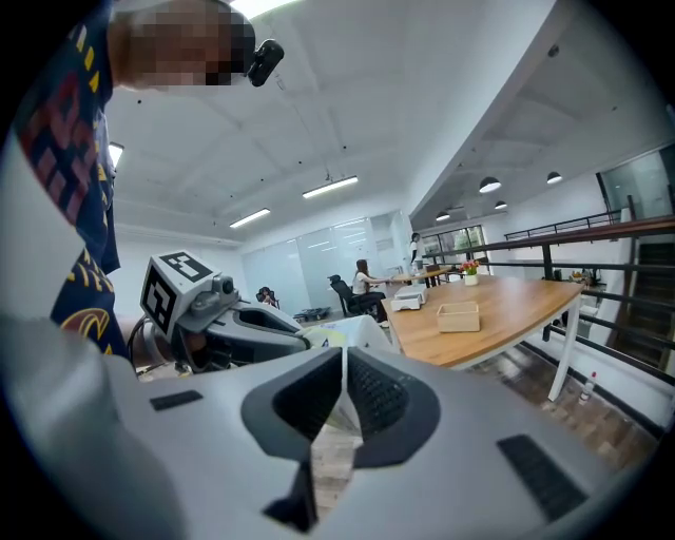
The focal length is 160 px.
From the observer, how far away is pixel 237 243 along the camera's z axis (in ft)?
14.715

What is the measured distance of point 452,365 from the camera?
39.3cm

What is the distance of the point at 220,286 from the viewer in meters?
0.163

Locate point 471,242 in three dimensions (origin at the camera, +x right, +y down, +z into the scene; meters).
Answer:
(6.018, -1.236, 6.167)

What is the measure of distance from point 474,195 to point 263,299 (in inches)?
318.34

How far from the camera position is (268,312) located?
19.0cm

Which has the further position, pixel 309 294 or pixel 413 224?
pixel 413 224

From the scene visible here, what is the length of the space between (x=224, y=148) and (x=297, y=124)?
145.9cm

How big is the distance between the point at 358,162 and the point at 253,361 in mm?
4384

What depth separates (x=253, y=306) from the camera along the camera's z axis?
192mm

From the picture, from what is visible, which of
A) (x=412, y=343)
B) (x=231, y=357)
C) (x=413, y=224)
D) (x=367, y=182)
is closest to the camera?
(x=231, y=357)

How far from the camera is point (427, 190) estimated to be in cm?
254.3

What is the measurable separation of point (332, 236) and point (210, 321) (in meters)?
4.314

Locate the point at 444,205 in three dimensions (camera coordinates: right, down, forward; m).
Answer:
(3.783, -2.361, 5.097)

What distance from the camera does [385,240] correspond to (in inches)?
169.49

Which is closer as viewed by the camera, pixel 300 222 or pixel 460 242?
pixel 300 222

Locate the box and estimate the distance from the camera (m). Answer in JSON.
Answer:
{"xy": [458, 315], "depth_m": 0.517}

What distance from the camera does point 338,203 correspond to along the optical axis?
4239 millimetres
